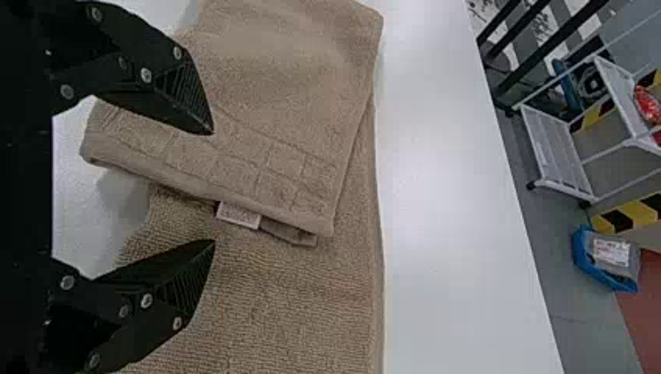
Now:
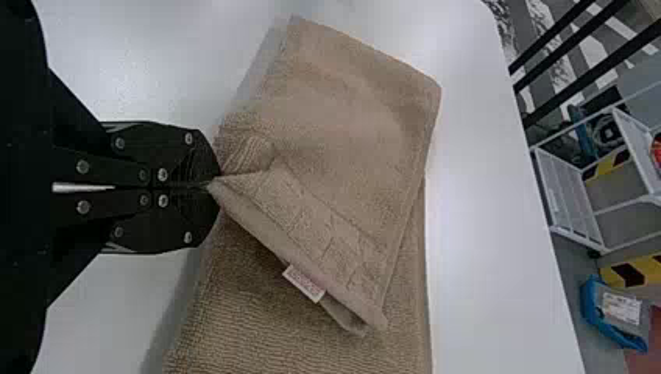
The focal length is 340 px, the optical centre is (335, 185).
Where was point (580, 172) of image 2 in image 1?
[567, 125]
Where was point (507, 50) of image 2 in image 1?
[488, 9]
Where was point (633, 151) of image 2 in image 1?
[615, 96]
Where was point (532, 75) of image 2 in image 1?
[514, 32]
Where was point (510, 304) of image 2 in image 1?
[466, 216]
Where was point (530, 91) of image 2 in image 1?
[514, 48]
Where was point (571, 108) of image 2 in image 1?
[555, 62]
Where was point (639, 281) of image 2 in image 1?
[628, 225]
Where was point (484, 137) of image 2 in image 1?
[440, 69]
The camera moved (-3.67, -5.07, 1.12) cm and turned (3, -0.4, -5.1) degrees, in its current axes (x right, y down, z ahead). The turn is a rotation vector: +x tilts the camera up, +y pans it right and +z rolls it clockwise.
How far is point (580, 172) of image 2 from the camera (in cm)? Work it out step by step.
Same point in image 1: (567, 125)
Lens distortion: small
With the camera's turn undone = (567, 125) rotated by (-3, 0.4, 5.1) degrees = (573, 164)
Parallax in y = 164 − 172 = -8 px, too small to triangulate
Estimated depth ≈ 205.6 cm
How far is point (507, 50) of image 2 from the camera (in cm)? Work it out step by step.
Same point in image 1: (488, 9)
Lens distortion: small
With the camera's turn undone = (488, 9) rotated by (-3, 0.4, 5.1) degrees = (501, 44)
Parallax in x = 501 − 507 = -6 px, too small to triangulate
Estimated depth ≈ 276.8 cm
